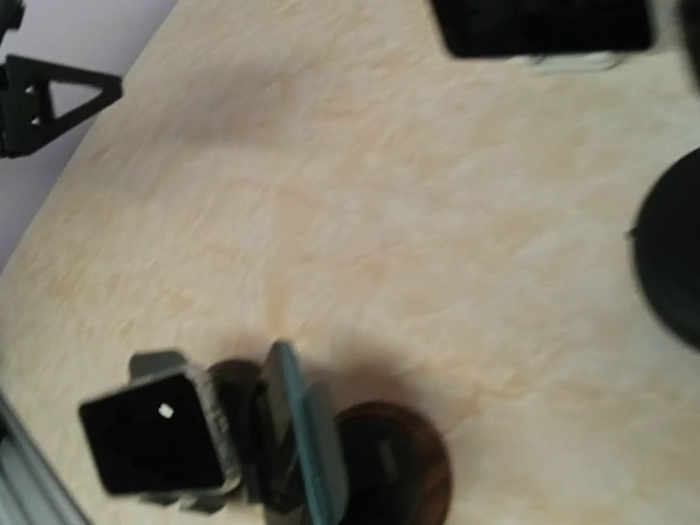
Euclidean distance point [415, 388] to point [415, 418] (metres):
0.019
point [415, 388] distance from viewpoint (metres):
0.325
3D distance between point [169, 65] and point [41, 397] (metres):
0.440
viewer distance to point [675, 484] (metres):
0.229
